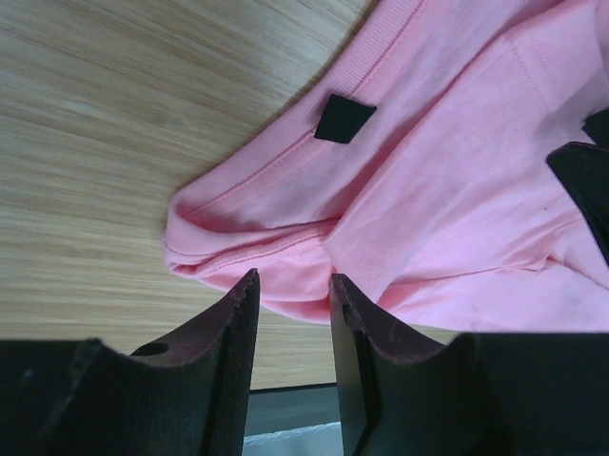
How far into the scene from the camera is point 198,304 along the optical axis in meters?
0.198

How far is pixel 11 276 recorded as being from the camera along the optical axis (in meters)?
0.145

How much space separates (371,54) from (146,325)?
17.0 centimetres

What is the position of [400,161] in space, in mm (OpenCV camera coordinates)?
(38, -28, 150)

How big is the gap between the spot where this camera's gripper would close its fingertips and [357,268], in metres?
0.039

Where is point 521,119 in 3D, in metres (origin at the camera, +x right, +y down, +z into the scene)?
(0.093, -0.048, 0.159)

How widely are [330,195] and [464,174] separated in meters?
0.063

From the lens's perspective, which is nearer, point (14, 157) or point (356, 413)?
point (356, 413)

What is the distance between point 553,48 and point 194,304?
0.637 ft

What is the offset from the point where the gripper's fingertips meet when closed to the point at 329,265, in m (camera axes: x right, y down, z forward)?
(0.016, 0.000, 0.040)

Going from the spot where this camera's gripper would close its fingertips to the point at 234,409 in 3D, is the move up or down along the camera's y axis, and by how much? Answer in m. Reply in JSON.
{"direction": "down", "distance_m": 0.023}

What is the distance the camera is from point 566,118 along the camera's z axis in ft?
0.548

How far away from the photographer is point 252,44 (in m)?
0.108

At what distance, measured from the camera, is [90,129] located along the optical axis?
11.2 centimetres

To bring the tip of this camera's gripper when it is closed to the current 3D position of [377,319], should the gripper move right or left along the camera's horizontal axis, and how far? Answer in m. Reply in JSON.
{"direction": "right", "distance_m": 0.021}

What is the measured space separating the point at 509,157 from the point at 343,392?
0.136m

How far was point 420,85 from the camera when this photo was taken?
0.135 meters

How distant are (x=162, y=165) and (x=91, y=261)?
0.057m

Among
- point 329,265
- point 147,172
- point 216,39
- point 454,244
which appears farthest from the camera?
point 454,244

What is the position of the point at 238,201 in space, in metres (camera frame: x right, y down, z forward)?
(-0.027, -0.011, 0.148)

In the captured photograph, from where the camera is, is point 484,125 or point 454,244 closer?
point 484,125

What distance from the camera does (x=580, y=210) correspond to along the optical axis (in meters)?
0.158

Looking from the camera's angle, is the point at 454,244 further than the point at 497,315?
No

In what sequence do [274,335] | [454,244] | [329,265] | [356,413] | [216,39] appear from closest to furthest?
[356,413]
[216,39]
[329,265]
[454,244]
[274,335]

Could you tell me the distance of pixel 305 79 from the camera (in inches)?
4.77

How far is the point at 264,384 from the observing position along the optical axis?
0.315 meters

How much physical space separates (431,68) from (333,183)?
0.056m
